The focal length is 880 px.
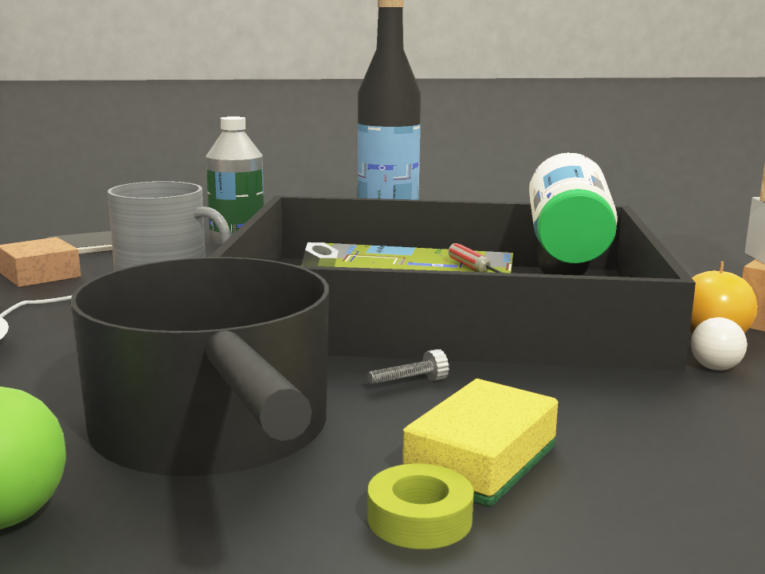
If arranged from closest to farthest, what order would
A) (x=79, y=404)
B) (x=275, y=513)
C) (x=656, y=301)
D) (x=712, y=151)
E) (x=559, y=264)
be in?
1. (x=275, y=513)
2. (x=79, y=404)
3. (x=656, y=301)
4. (x=559, y=264)
5. (x=712, y=151)

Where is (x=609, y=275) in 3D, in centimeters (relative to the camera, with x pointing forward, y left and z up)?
(97.1, -25.0, 1.3)

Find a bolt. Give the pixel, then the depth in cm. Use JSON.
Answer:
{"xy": [429, 367], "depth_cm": 68.3}

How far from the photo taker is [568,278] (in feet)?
2.303

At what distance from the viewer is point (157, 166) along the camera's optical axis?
1.660 metres

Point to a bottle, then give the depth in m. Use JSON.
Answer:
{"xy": [233, 177], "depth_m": 1.070}

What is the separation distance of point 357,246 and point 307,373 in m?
0.425

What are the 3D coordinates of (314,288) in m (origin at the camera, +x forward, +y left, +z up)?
(0.634, 0.049, -0.001)

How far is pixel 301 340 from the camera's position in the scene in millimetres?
556

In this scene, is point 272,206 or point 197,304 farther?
point 272,206

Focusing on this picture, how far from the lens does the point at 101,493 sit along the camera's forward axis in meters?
0.522

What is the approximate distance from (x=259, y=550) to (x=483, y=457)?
0.136 meters

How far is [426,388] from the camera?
676mm

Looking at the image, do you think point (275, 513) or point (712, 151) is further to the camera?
point (712, 151)

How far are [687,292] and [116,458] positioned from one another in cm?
44.5

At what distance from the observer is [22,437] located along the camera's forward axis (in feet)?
1.515

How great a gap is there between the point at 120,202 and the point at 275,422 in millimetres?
535

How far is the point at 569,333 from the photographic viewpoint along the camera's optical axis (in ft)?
2.347

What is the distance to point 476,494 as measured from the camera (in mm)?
515
